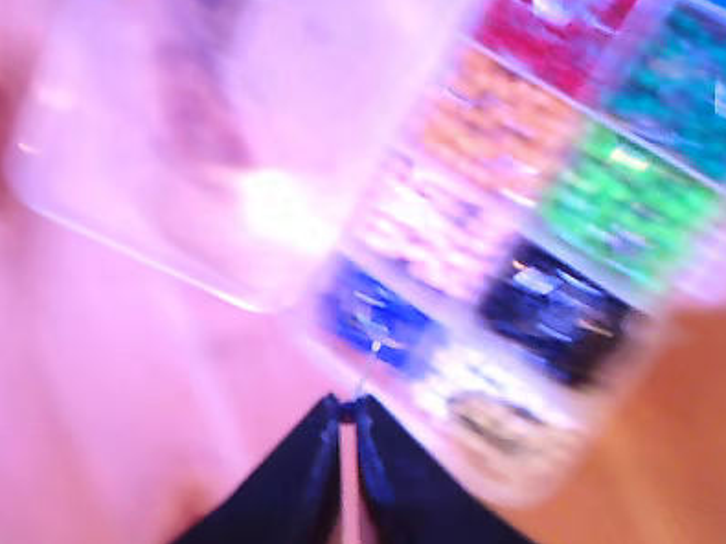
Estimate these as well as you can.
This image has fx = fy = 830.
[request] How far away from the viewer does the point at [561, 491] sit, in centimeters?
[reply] ~18.6 centimeters
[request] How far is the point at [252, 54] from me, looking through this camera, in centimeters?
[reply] ~20.1 centimeters
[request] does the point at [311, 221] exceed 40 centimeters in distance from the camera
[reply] no
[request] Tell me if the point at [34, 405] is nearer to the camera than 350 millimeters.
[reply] yes
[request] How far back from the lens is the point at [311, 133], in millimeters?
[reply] ~198 millimeters
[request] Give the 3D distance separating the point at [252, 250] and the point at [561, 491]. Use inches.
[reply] ~3.6 inches
